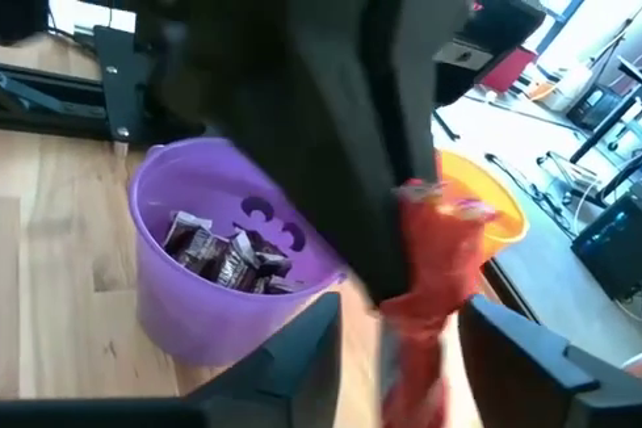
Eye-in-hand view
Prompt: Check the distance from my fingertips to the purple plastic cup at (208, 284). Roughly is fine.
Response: Roughly 16cm

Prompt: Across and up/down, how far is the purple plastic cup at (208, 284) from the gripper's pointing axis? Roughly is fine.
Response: Left by 10cm; down by 5cm

